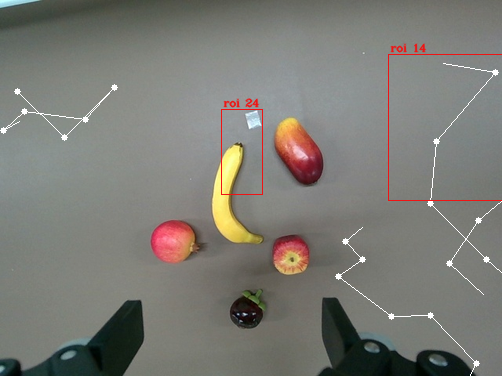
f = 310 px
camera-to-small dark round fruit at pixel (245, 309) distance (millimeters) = 541
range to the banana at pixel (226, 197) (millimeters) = 548
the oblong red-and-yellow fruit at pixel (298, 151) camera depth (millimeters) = 507
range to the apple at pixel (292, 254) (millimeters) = 521
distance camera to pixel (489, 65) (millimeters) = 523
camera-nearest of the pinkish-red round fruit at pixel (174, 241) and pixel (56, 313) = pinkish-red round fruit at pixel (174, 241)
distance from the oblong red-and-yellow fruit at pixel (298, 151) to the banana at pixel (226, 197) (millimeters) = 151
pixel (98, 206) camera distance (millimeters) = 599
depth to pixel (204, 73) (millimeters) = 558
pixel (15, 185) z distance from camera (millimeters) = 606
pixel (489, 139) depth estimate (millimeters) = 535
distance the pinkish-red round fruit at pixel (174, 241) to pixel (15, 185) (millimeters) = 363
